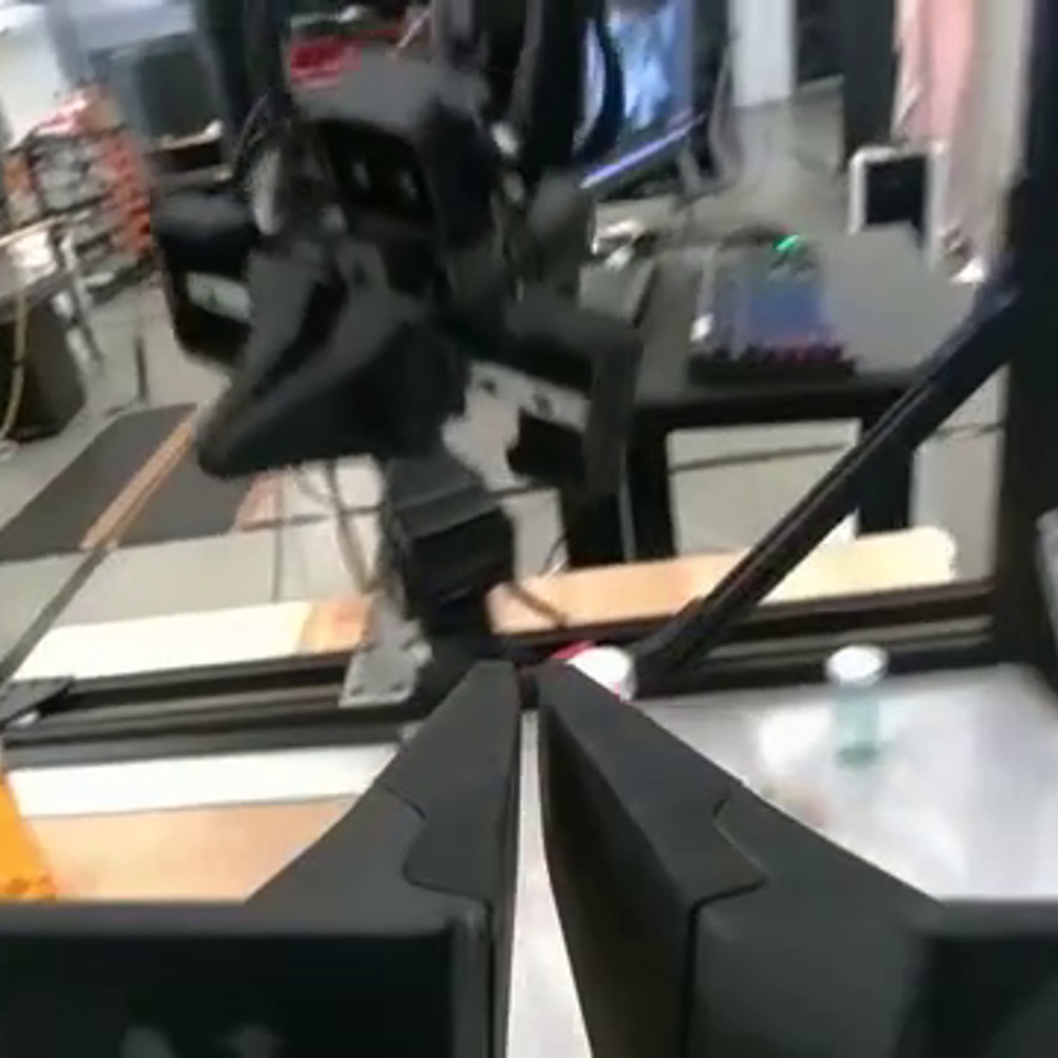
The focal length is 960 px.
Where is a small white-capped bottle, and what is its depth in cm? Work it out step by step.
Position in the image: (859, 662)
Opposite edges: (856, 645), (856, 762)
Size in pixels = 762 - 645 = 117 px
Actual size ≈ 6.9 cm
Distance = focal length · actual size / size in pixels = 960 · 6.9 / 117 = 56.6 cm
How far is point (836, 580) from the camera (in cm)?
68.2
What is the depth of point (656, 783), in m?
0.07
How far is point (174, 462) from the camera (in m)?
3.55
